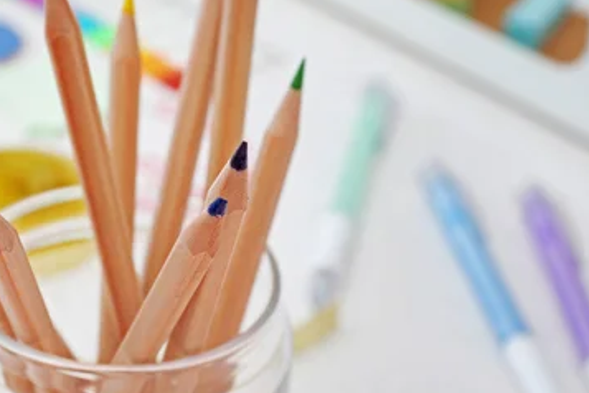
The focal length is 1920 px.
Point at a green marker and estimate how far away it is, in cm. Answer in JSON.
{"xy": [350, 197], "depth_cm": 81.1}
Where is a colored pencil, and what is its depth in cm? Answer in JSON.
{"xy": [243, 273], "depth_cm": 58.2}
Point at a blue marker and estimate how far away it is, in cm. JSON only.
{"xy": [500, 309], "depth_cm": 75.0}
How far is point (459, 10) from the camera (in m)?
0.956
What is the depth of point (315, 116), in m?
0.887
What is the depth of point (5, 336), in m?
0.579
